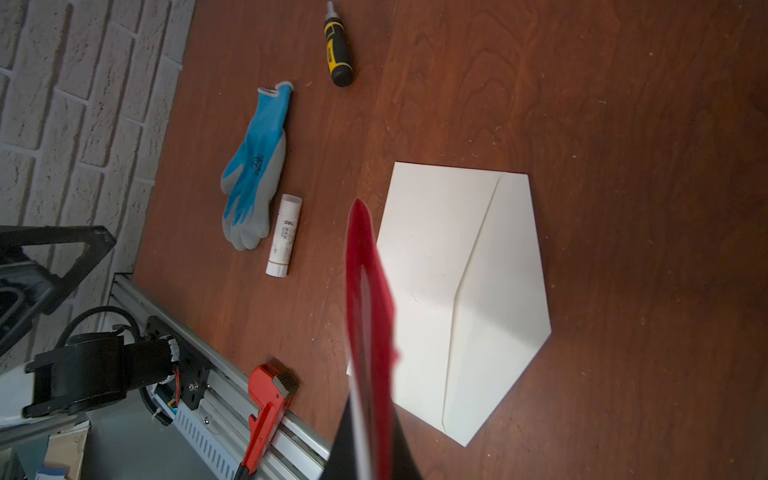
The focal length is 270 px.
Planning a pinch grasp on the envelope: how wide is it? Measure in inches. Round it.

5 inches

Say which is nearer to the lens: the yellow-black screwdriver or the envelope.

the envelope

